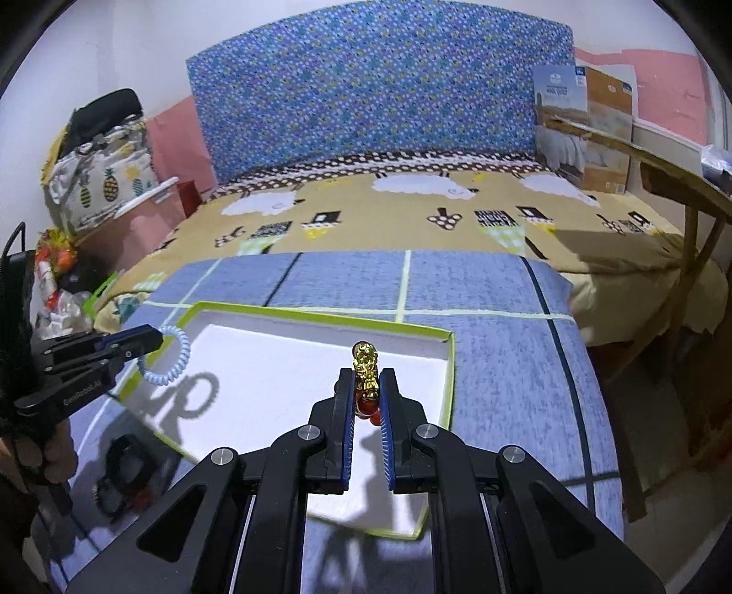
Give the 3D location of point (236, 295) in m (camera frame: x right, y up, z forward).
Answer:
(-0.167, 0.014, 0.343)

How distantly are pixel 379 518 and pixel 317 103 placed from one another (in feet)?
4.637

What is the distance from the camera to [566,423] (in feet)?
0.518

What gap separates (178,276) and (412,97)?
1183 millimetres

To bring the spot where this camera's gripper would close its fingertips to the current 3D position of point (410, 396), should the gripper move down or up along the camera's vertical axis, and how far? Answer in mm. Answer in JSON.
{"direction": "down", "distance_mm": 31}

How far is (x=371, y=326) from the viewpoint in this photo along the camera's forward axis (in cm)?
23.2

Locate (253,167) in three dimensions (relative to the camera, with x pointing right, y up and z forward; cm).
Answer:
(-57.6, 72.4, 125.4)

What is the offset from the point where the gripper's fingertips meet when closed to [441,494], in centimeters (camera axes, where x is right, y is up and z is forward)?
(1.6, -0.4, -8.0)

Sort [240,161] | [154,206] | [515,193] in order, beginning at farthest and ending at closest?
1. [240,161]
2. [154,206]
3. [515,193]

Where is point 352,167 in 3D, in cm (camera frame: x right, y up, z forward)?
(-4.8, 59.8, 110.1)

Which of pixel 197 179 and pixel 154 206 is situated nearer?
pixel 154 206

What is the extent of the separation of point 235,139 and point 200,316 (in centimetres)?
131.2

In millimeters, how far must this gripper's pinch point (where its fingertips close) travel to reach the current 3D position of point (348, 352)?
119

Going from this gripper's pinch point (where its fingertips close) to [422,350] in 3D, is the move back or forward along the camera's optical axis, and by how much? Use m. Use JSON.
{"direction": "forward", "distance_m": 0.097}

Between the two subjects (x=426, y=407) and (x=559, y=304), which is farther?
(x=559, y=304)

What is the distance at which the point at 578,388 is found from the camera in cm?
17.7

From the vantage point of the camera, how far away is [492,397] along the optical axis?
19.1 cm

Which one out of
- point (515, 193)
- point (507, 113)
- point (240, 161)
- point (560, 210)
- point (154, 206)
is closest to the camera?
point (560, 210)

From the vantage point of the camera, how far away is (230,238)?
667 mm

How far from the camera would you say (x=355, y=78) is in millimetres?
950

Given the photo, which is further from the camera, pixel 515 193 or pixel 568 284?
pixel 515 193

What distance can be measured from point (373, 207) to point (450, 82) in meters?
0.847

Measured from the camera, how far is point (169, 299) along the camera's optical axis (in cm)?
36.3

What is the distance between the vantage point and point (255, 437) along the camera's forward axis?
0.618 feet

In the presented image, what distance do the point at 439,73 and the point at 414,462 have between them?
4.562 ft

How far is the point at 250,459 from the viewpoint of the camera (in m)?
0.063

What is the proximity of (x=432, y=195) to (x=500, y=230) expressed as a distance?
282 millimetres
